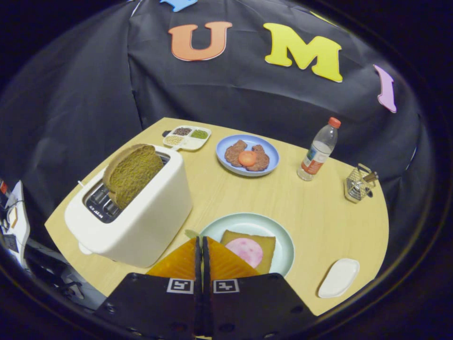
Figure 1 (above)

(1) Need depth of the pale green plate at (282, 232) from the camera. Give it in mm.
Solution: 275 millimetres
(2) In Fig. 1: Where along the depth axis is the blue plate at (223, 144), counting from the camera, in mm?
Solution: 508 millimetres
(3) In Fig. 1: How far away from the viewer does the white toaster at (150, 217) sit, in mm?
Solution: 164 millimetres
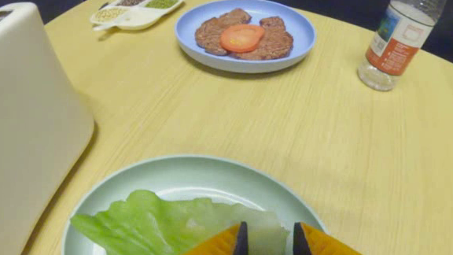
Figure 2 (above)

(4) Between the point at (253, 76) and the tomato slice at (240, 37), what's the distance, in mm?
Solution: 65 millimetres
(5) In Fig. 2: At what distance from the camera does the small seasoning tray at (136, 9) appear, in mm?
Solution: 402 millimetres
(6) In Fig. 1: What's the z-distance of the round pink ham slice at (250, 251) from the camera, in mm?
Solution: 235 millimetres
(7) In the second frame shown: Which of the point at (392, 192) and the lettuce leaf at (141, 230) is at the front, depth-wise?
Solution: the lettuce leaf at (141, 230)
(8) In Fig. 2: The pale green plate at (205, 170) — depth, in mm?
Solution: 201 millimetres
